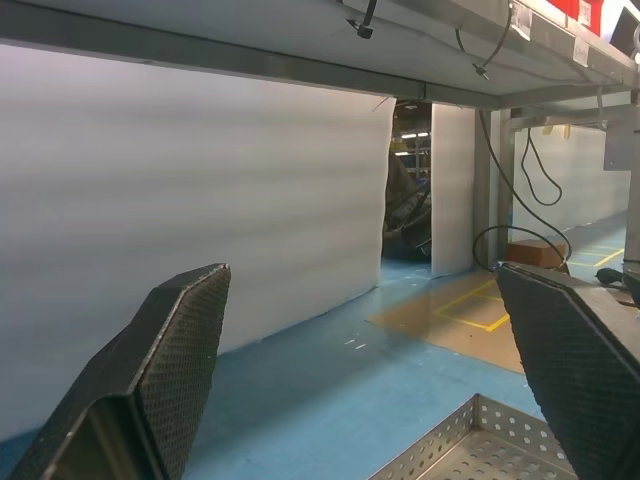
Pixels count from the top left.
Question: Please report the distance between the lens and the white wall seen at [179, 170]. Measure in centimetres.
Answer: 52 cm

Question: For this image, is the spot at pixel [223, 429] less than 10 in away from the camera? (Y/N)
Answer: N

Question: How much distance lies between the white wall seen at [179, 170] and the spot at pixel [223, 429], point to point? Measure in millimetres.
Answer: 326 mm

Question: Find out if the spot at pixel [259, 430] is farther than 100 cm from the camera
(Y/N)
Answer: N

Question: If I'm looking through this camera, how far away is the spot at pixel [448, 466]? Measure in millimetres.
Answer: 367 mm

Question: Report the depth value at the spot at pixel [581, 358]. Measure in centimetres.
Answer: 7 cm

